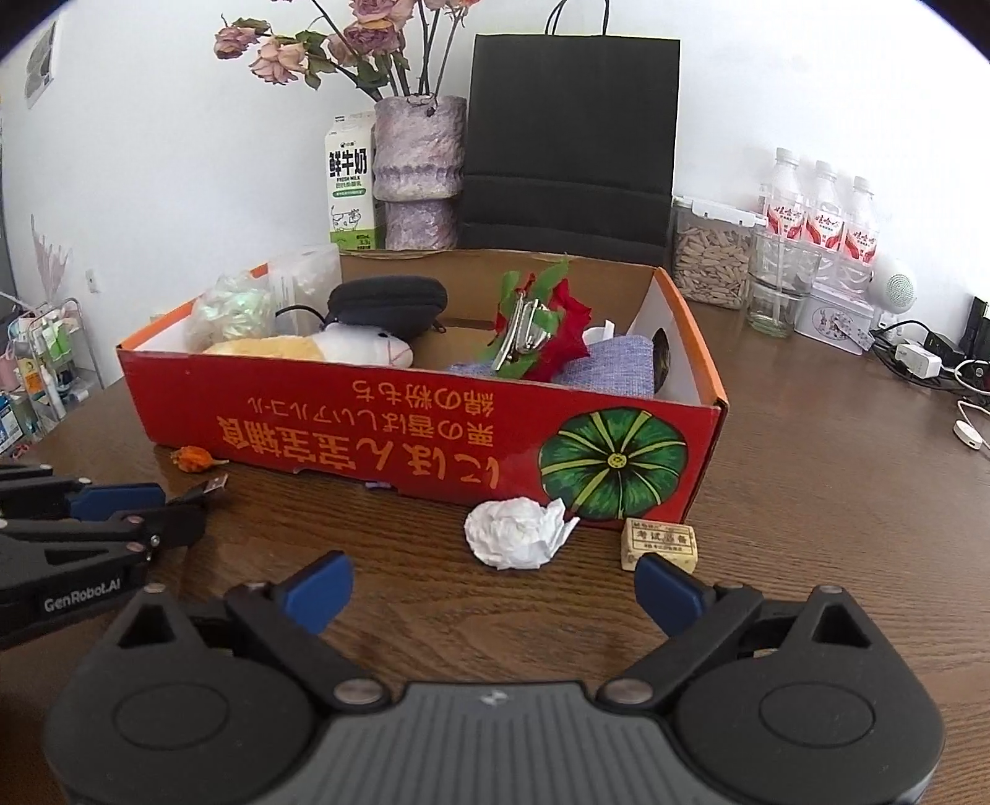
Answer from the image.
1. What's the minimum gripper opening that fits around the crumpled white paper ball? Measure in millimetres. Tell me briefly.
Around 29 mm across.
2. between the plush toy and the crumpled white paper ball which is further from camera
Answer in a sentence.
The plush toy is the farther one.
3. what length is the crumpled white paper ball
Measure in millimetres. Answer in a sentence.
My estimate is 44 mm.
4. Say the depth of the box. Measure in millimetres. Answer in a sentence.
It's 194 mm away.
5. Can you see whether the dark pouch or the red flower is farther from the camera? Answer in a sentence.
It would be the dark pouch.
